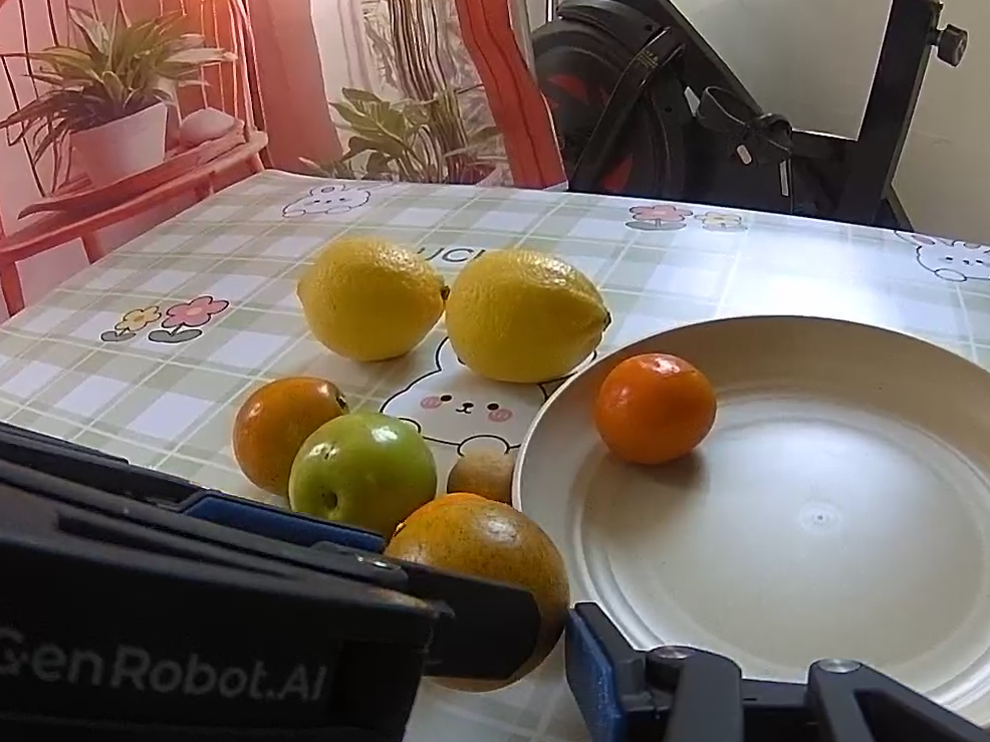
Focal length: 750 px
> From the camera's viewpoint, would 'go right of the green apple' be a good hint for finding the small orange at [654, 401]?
yes
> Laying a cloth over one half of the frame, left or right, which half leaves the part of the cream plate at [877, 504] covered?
right
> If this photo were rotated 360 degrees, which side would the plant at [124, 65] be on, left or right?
left
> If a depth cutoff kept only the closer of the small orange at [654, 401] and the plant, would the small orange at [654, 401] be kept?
yes
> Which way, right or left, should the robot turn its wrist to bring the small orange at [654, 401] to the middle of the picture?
right
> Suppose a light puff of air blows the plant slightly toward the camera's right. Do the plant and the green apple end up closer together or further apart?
closer together
